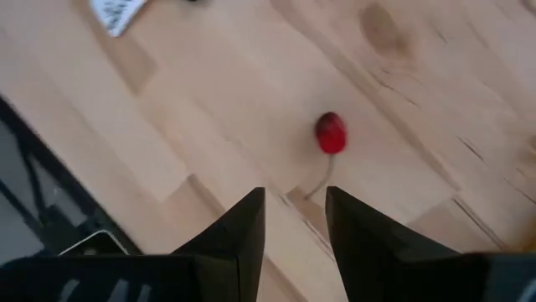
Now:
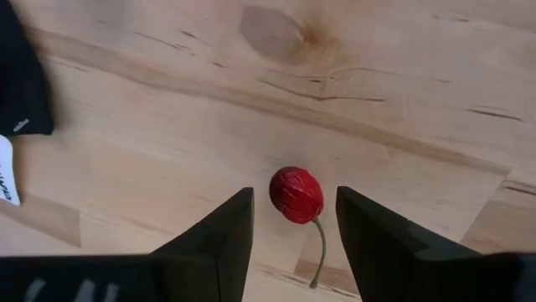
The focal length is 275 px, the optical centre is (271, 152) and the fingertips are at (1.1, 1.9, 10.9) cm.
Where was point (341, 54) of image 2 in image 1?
[410, 64]
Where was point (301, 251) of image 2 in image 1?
[302, 181]
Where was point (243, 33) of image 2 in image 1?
[361, 17]
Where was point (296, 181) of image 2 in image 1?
[333, 126]
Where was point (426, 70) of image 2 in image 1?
[450, 101]
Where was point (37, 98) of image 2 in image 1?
out of view
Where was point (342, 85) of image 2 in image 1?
[398, 83]
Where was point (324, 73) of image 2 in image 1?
[393, 69]
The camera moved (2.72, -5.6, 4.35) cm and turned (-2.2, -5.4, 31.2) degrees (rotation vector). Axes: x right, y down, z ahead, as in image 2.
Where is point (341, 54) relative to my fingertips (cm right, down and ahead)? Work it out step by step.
In image 1: (410, 64)
Lens distortion: small
Corrected for the turn = (410, 64) rotated by (2.2, 5.4, -31.2) degrees = (371, -22)
Parallax in y = -22 - 54 = -76 px
Pixels from centre = -22 - 152 = -174 px
Depth = (focal length · move down - pixels from centre · move ahead) / parallax = (275 · (-5.6) - (-174) · 4.35) / (-76) = (-1540 - (-756.9)) / (-76) = -783.1 / (-76) = 10.3 cm
Right of the camera = (x - centre x) · depth / focal length = (341 - 271) · 10.3 / 275 = 2.6 cm
Down from the camera = (y - centre y) · depth / focal length = (54 - 152) · 10.3 / 275 = -3.7 cm
Offset = (right, down, depth) - fingertips = (2.6, -3.7, 10.3) - (1.1, 1.9, 10.9) = (1.5, -5.6, -0.6) cm
Between the fingers? no
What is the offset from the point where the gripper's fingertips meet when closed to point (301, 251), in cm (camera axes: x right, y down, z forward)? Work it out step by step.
In image 1: (302, 181)
Lens distortion: small
Corrected for the turn = (302, 181) rotated by (2.2, 5.4, -31.2) degrees = (335, 144)
Parallax in y = 144 - 251 = -107 px
Pixels from centre = 144 - 152 = -8 px
Depth = (focal length · move down - pixels from centre · move ahead) / parallax = (275 · (-5.6) - (-8) · 4.35) / (-107) = (-1540 - (-34.8)) / (-107) = -1505.2 / (-107) = 14.1 cm
Right of the camera = (x - centre x) · depth / focal length = (301 - 271) · 14.1 / 275 = 1.5 cm
Down from the camera = (y - centre y) · depth / focal length = (251 - 152) · 14.1 / 275 = 5.1 cm
Offset = (right, down, depth) - fingertips = (1.5, 5.1, 14.1) - (1.1, 1.9, 10.9) = (0.4, 3.2, 3.2) cm
Between the fingers? no
